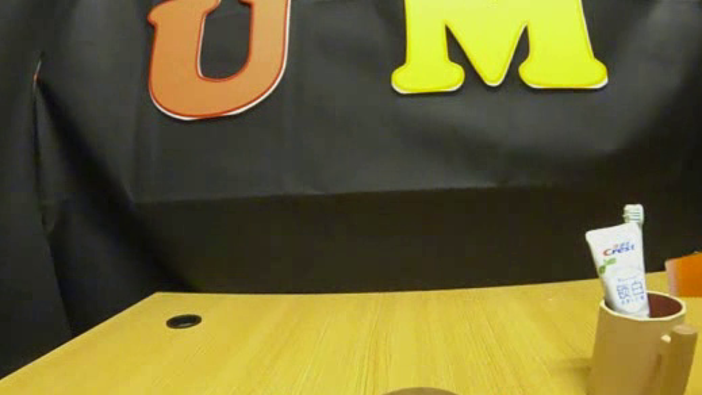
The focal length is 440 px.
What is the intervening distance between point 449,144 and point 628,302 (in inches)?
15.31

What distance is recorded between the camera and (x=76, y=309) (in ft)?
2.121

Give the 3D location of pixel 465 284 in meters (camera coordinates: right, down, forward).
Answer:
(0.176, 0.151, 0.633)

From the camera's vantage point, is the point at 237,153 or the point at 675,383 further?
the point at 237,153

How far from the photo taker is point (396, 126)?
24.72 inches

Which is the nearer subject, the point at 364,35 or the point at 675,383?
the point at 675,383

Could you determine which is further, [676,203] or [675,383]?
[676,203]

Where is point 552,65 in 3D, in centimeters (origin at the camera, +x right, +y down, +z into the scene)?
(30.1, -23.8, 58.7)

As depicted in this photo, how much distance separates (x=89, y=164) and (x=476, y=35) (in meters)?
0.670

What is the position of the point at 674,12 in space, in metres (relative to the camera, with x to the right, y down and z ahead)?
(0.543, -0.389, 0.534)

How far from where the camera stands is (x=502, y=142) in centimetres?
60.1

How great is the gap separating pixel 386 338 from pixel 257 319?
18.8 centimetres

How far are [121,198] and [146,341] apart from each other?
300 mm

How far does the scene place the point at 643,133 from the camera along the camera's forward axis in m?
0.565

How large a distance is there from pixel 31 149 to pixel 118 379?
1.652 ft

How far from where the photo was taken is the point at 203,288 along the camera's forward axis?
699 millimetres

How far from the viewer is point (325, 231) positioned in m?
0.648

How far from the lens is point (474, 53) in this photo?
1.988ft

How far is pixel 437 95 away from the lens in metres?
0.621

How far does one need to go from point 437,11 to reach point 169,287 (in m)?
0.690

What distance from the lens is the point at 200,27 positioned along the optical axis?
2.170ft
